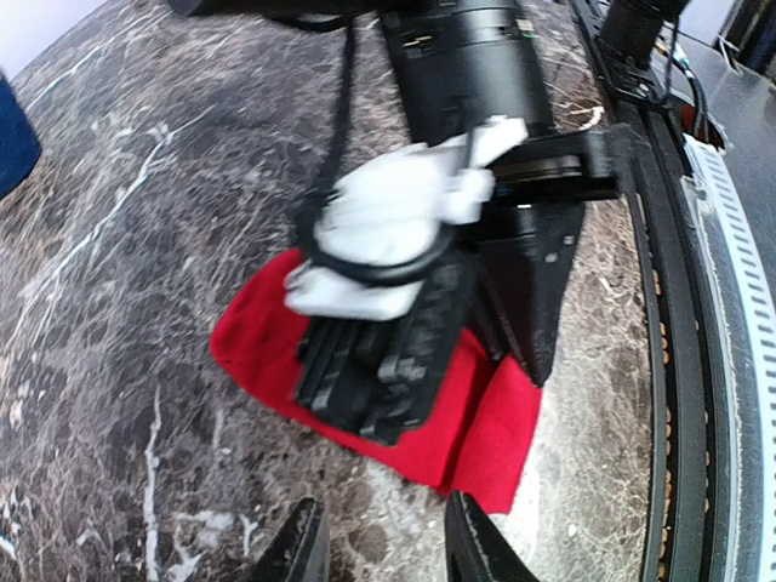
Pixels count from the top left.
<question>How far in front of the tool tip does the dark blue mug at (26, 157) sit along the gripper's pointing direction, ignoring sideways offset? Don't use digits.</question>
<answer>twenty-one centimetres</answer>
<question>Find the left/right offset of the dark blue mug at (26, 157) relative to the tips of the gripper. Don't use digits.</question>
<answer>twenty-nine centimetres to the left</answer>
<question>how much left or right till im lined up with the red fabric at (469, 449)
Don't use digits.</question>
<answer>three centimetres to the right</answer>
<question>As seen by the hand camera, should the hand move up or down to line up on the dark blue mug at (26, 157)?</question>
<answer>up</answer>
